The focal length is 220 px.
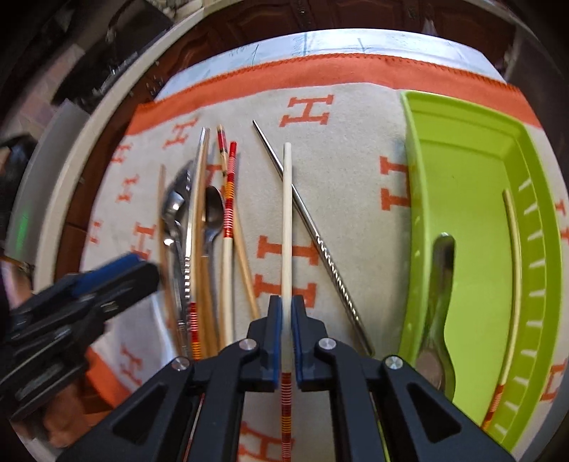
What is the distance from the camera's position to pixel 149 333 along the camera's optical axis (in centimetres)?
17.0

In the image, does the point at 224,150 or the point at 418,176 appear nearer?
the point at 418,176

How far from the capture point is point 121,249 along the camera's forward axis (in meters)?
0.214

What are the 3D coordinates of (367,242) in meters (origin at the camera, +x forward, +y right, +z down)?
(0.131, 0.052, -0.002)

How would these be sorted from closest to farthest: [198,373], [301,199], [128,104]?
[198,373]
[301,199]
[128,104]

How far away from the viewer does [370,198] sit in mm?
136

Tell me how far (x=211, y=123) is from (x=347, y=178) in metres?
0.173

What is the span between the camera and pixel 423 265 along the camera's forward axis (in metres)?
0.081

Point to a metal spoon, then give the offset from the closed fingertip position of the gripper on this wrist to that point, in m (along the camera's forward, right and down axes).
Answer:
(439,295), offset (-0.048, 0.071, -0.013)

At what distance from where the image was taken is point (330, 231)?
140 mm

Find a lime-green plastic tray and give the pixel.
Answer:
(462, 149)

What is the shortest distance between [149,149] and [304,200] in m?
0.257

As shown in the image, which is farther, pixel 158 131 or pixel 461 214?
pixel 158 131

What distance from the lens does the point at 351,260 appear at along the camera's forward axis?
0.131 m

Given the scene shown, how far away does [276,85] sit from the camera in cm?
19.5

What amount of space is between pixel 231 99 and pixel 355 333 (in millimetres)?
270

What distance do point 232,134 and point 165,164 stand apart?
97mm

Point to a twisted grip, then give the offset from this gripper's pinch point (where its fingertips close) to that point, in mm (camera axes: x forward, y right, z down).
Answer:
[320, 245], offset (7, 21, -36)

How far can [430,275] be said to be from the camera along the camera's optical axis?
0.079m

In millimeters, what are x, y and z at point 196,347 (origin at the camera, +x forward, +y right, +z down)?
(142, -67, 78)
